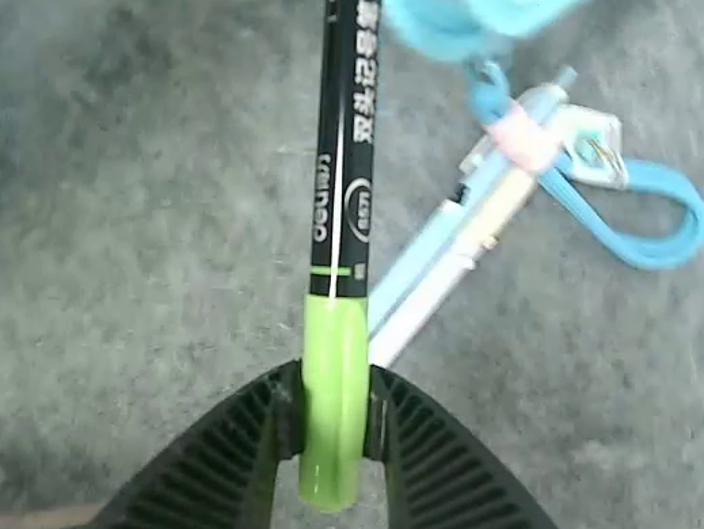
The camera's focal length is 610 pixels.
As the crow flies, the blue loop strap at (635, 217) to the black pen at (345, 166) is 18.2 centimeters.
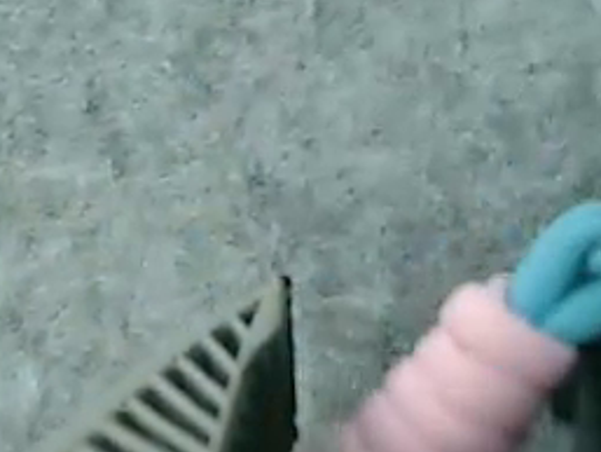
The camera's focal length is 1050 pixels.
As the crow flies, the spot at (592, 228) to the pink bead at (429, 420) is 2.8 centimeters.
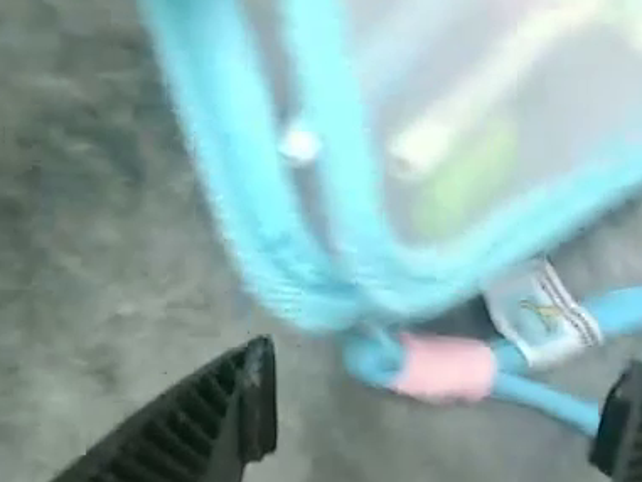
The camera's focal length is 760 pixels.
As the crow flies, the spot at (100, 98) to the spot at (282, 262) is 8.6 centimeters.
